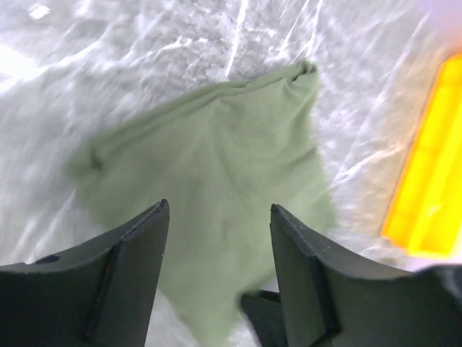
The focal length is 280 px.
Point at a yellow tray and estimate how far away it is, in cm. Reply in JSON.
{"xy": [424, 215], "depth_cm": 47.7}
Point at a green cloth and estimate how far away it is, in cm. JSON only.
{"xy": [227, 151], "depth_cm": 28.7}
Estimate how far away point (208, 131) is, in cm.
26.9
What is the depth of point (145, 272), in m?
0.11
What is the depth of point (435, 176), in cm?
47.2
